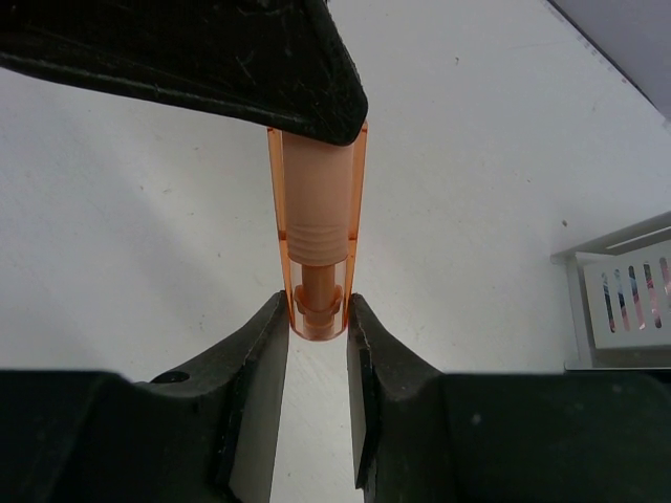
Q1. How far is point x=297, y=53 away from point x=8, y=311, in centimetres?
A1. 29.8 centimetres

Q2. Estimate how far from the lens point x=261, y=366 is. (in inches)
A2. 3.5 inches

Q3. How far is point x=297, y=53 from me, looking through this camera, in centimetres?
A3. 8.8 centimetres

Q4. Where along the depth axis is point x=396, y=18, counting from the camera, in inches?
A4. 17.2 inches

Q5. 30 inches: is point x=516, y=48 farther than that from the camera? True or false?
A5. False

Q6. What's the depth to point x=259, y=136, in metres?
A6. 0.359 metres

